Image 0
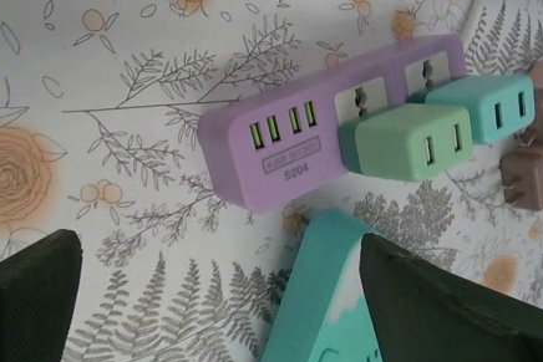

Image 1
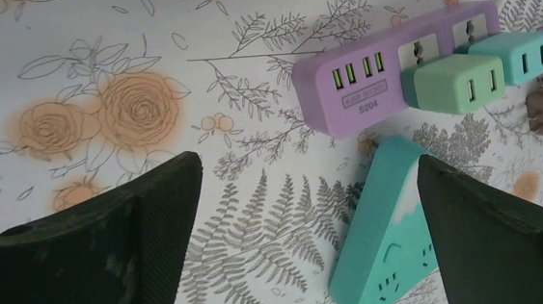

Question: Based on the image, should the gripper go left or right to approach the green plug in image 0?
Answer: right

